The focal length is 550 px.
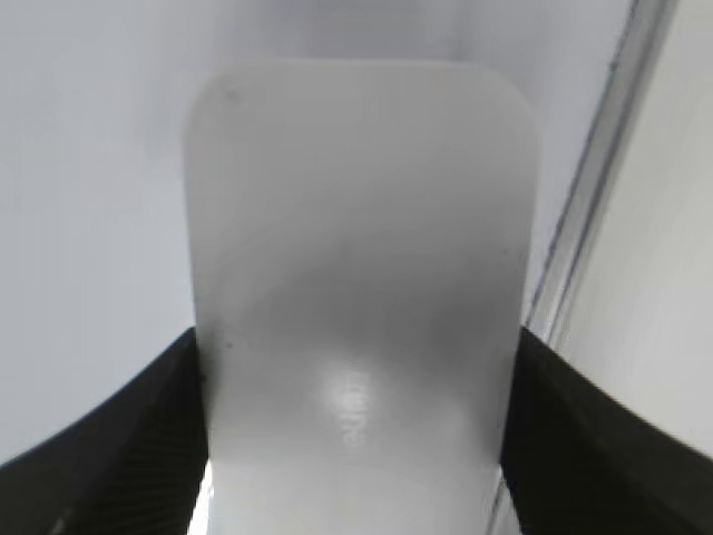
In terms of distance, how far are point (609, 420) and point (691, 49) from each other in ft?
0.761

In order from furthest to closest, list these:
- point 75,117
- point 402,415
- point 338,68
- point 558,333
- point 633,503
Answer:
point 558,333 → point 75,117 → point 402,415 → point 338,68 → point 633,503

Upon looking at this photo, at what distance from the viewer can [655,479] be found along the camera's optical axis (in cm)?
6.6

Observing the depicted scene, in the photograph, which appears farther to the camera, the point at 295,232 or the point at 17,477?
the point at 295,232

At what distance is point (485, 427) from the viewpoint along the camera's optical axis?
0.114 metres

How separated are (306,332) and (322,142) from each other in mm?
37

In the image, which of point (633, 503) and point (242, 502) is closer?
point (633, 503)

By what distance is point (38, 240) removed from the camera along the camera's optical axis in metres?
0.230

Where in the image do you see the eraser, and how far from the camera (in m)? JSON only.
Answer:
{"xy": [357, 223], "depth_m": 0.101}

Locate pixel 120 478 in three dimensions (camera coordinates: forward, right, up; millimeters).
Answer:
(71, -31, -30)

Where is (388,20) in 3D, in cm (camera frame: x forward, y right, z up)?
(22.6, 1.2, 9.3)

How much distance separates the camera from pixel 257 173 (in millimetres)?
97

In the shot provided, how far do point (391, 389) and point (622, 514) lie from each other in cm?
5.3

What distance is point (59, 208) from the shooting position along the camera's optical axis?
22.8cm

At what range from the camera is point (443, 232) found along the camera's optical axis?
0.102 meters

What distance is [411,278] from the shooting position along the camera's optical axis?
0.104 meters

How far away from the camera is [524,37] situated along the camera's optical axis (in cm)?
23.4

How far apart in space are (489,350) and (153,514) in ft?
0.214
